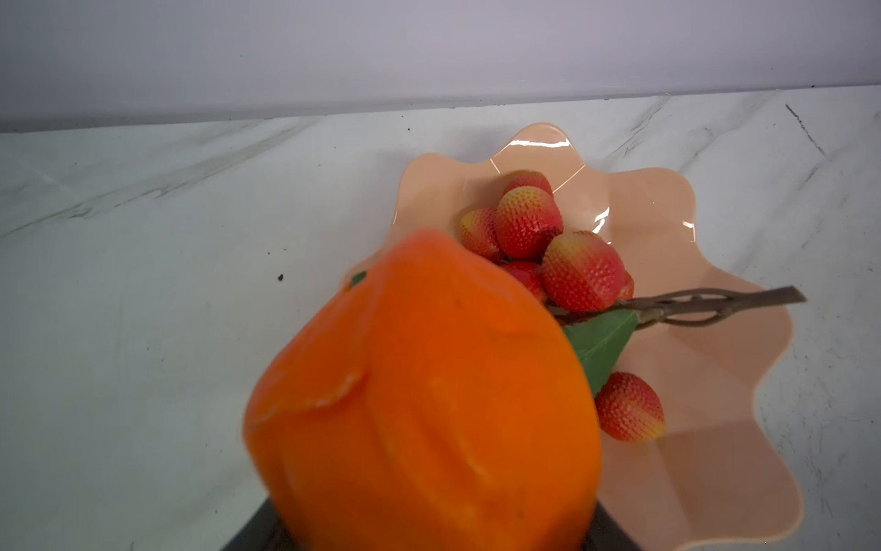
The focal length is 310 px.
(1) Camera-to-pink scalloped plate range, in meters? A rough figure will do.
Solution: Maybe 0.16 m.
